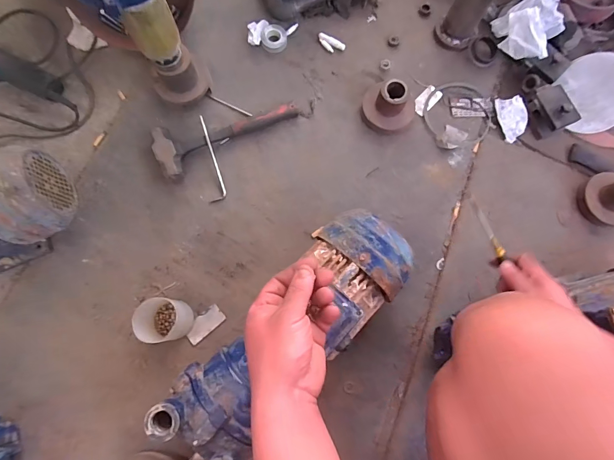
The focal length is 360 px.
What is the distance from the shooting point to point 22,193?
591 mm

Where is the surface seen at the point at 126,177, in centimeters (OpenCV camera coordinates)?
(-38.7, -11.3, 77.3)

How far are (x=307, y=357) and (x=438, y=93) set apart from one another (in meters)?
0.74

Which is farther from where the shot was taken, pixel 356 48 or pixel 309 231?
pixel 356 48

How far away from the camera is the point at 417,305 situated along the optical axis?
2.415 ft

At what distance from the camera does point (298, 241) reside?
2.554 ft

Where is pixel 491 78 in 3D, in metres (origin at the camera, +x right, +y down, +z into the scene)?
(0.451, -0.371, 0.885)

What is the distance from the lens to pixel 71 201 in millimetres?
693

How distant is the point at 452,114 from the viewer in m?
0.85

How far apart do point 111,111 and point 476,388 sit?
88.0 centimetres

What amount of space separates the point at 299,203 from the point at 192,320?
324 mm

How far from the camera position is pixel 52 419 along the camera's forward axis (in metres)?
0.66

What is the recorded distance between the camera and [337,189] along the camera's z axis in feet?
2.63

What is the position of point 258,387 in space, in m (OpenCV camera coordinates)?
(-0.045, 0.144, 0.332)

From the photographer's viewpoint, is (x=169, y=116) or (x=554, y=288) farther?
(x=169, y=116)

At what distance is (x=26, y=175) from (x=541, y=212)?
1.01 m

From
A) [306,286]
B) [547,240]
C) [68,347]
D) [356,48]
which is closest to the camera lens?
[306,286]

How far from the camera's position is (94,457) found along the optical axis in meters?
0.65

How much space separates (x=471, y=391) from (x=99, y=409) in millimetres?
673

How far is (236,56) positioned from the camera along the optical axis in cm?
84.8

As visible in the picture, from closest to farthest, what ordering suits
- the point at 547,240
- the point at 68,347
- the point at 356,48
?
the point at 68,347 < the point at 547,240 < the point at 356,48

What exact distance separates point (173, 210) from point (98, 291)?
0.22 m

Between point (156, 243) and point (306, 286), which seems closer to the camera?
point (306, 286)
